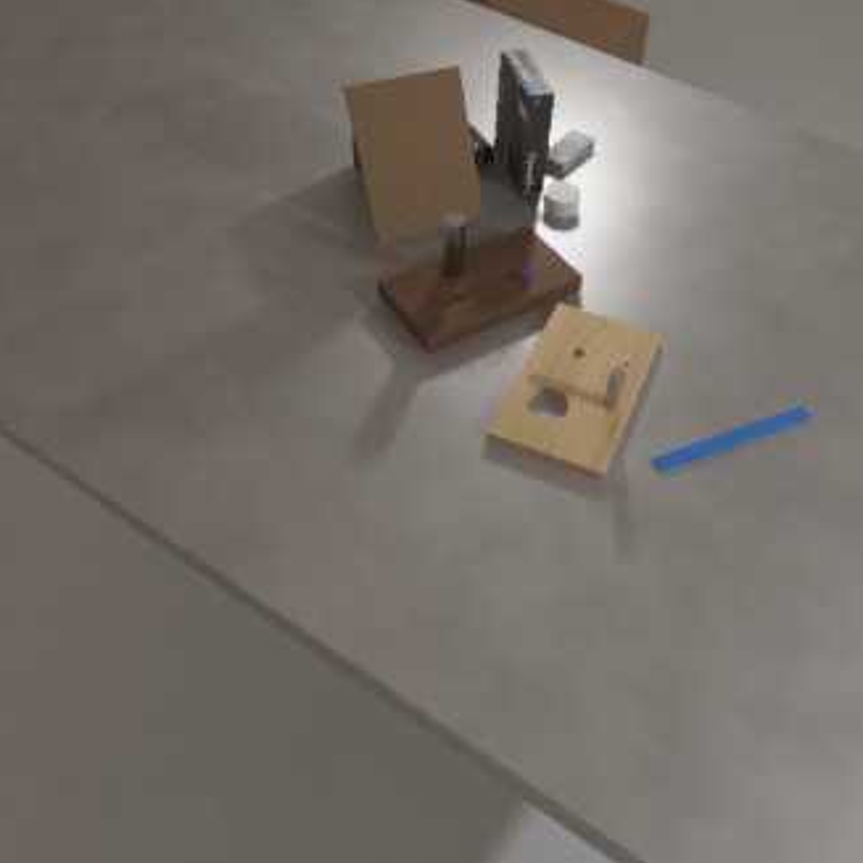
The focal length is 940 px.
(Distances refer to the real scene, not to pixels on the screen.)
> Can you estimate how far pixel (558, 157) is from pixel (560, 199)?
~9.0 centimeters
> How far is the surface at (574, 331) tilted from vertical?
~90°
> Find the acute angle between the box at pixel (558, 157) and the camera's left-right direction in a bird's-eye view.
~52°
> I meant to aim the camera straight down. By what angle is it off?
~40°
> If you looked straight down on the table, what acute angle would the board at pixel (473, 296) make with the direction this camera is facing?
~57°
